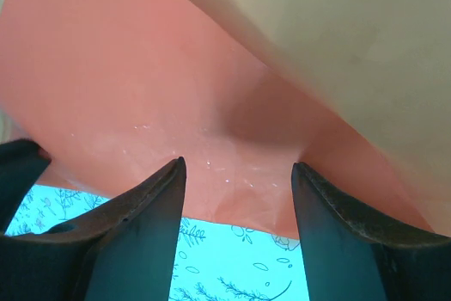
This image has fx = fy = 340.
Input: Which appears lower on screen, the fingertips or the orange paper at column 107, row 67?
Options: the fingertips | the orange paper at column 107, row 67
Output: the fingertips
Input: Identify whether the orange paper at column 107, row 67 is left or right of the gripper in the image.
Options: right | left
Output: left
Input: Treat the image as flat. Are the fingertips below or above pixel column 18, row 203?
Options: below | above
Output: above
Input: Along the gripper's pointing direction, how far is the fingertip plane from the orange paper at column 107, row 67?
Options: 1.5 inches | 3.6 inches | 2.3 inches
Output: 2.3 inches
